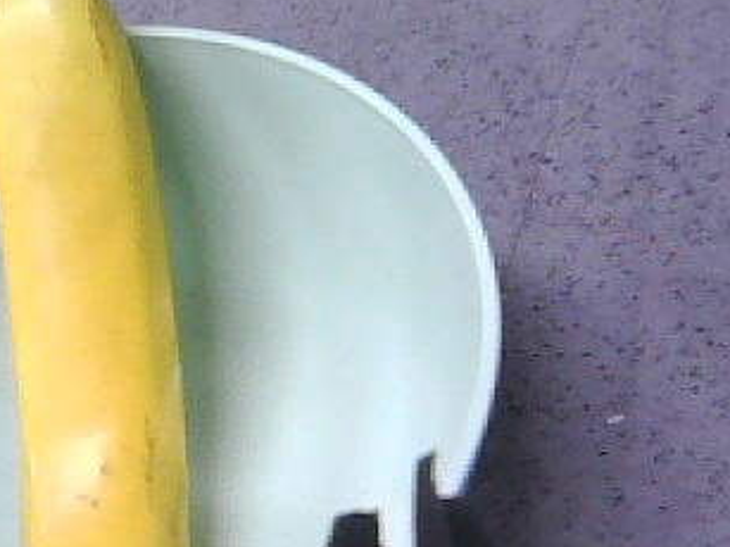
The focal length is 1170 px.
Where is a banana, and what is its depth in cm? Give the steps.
Pixel: (67, 120)
Edges: (16, 366), (179, 353)
Span in the image = √((179 - 16)² + (366 - 353)²) = 164 px
Real span ≈ 3.9 cm
Distance from the camera = focal length × real span / span in the image = 1170 × 3.9 / 164 = 27.8 cm
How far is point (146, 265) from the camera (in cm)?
28.6
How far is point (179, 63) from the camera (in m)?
0.303
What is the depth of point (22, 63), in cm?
27.3
